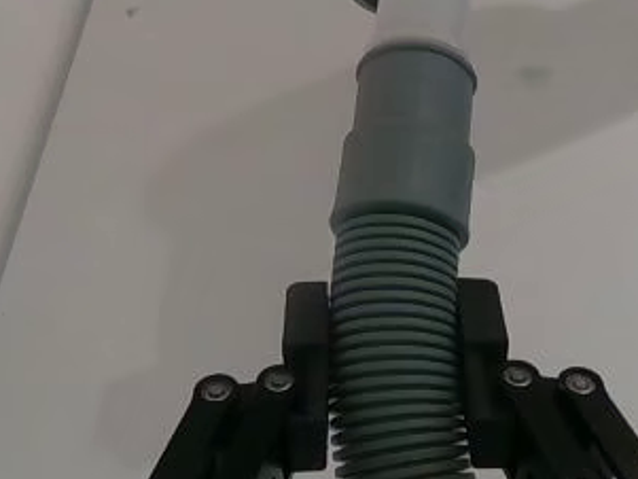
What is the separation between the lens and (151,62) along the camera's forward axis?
49.4 cm

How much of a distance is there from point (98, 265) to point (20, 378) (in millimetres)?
64

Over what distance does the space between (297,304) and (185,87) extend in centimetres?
33.1

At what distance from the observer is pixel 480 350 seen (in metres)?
0.16

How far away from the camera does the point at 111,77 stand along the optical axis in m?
0.50

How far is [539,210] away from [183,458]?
0.830ft

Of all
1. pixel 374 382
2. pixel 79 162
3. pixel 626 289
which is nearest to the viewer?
pixel 374 382

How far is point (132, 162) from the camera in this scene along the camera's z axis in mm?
449

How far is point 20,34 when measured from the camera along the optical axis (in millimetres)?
474

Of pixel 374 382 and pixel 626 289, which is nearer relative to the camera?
pixel 374 382

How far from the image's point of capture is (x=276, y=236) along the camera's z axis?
15.64 inches

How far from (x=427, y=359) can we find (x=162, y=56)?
0.38 meters

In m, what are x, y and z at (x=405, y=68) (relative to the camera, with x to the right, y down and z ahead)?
(0.019, -0.036, 0.176)

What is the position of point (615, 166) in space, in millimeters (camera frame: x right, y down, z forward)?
(130, -32, 359)

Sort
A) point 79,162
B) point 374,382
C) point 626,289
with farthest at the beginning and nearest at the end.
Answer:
1. point 79,162
2. point 626,289
3. point 374,382

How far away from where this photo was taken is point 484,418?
0.15m

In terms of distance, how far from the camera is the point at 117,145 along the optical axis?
1.508 feet

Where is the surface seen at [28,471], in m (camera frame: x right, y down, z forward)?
(-0.120, 0.096, 0.352)

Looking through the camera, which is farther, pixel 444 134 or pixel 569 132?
pixel 569 132

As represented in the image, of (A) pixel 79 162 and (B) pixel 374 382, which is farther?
(A) pixel 79 162

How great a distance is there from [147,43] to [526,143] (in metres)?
0.25

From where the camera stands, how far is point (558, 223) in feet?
1.15

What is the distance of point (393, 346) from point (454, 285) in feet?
0.06
